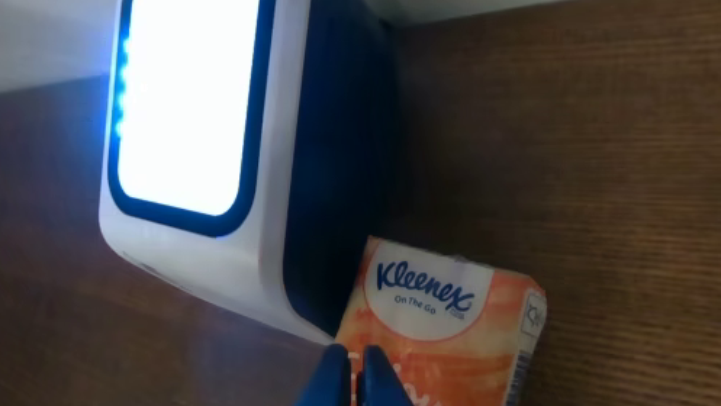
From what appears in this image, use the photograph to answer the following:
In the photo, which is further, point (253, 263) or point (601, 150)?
point (601, 150)

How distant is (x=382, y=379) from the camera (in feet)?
0.25

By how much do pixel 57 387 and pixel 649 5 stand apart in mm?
326

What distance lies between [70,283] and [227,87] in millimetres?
209

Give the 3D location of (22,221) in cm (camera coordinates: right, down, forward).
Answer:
(-24.2, 1.3, 33.0)

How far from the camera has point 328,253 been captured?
14.7 cm

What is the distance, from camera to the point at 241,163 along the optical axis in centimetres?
13.3

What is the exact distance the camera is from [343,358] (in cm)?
8.5

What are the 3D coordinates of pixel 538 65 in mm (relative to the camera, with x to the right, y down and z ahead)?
(67, -52, 178)

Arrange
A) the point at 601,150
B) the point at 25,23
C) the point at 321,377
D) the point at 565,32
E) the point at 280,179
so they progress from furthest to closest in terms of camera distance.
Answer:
the point at 25,23 > the point at 565,32 > the point at 601,150 > the point at 280,179 > the point at 321,377

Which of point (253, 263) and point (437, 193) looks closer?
point (253, 263)

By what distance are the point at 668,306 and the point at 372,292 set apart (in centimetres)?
8.4

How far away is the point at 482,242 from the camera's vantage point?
16.5cm

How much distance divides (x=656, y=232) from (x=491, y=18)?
0.350 feet

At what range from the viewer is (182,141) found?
147 millimetres

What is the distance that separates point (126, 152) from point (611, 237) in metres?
0.16

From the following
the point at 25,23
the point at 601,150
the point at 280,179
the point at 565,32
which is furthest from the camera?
the point at 25,23

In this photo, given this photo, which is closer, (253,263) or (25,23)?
(253,263)

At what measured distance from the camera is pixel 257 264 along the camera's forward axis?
13.1cm

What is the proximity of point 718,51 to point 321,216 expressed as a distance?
13.6 centimetres

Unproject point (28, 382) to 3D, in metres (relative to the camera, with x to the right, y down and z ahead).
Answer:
(-0.189, 0.102, 0.263)

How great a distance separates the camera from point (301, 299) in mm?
139

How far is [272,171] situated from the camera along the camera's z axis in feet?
0.42
